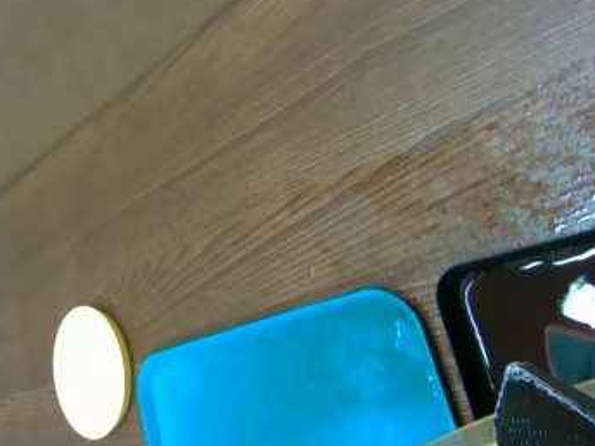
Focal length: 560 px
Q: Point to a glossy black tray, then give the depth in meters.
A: 552,310, 0.447 m
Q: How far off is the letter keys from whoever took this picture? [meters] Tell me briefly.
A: I don't see the letter keys anywhere in the frame.
